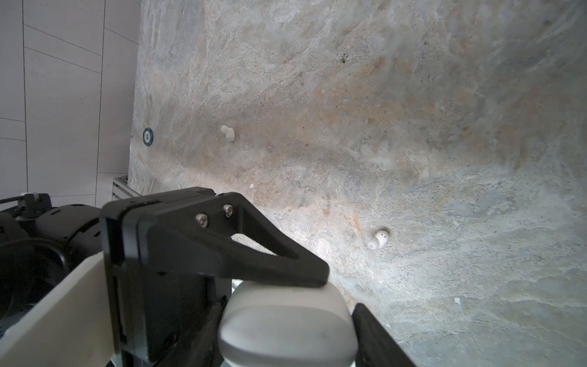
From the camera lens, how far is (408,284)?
0.249m

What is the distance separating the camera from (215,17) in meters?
0.369

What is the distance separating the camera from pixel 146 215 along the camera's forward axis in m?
0.088

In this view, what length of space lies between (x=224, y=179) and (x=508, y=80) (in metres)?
0.384

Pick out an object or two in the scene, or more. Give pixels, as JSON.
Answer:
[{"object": "charging case", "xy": [286, 327]}]

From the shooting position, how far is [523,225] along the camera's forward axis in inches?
7.75

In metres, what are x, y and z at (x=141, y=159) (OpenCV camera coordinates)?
(-0.362, -0.094, 0.526)

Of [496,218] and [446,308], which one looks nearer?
[496,218]

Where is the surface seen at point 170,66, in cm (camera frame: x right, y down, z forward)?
(-24.2, -26.6, 44.3)

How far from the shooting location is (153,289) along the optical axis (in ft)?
0.314

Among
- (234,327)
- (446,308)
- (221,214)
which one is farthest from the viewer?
(446,308)

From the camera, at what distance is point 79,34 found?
0.463m

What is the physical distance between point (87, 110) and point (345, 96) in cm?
62.2

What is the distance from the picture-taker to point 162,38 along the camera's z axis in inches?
17.69

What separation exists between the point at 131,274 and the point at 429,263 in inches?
11.06

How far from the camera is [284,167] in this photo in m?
0.323

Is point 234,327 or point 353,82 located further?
point 353,82

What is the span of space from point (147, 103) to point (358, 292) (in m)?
0.586
